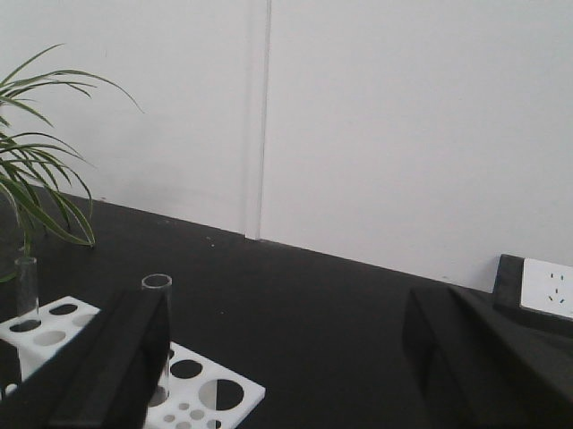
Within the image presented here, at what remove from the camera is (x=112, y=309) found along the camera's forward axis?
10.1 centimetres

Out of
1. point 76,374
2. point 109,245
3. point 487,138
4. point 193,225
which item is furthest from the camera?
point 193,225

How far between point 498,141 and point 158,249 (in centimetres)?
57.6

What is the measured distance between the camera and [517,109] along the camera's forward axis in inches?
24.90

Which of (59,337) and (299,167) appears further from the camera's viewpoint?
(299,167)

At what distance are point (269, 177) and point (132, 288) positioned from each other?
320 millimetres

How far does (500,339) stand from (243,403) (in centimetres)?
24.9

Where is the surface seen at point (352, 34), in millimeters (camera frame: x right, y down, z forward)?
(107, -268, 707)

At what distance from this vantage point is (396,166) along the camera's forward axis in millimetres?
724

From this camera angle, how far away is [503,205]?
2.191ft

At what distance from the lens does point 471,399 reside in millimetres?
73

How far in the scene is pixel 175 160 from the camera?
916 millimetres

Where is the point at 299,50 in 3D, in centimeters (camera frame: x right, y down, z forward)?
(2.4, -25.8, 75.1)

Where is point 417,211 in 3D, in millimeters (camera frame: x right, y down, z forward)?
(217, 15, 726)

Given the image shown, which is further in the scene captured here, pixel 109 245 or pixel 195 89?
pixel 195 89

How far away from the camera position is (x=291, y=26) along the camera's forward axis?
747 mm

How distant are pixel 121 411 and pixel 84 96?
3.392 ft

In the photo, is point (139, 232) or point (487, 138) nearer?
point (487, 138)

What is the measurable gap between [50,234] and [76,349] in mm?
827

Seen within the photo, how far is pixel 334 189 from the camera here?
780mm

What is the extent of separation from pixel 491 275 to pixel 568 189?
169 millimetres

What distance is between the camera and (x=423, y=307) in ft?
0.334

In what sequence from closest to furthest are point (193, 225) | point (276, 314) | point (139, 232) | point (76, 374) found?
point (76, 374)
point (276, 314)
point (139, 232)
point (193, 225)
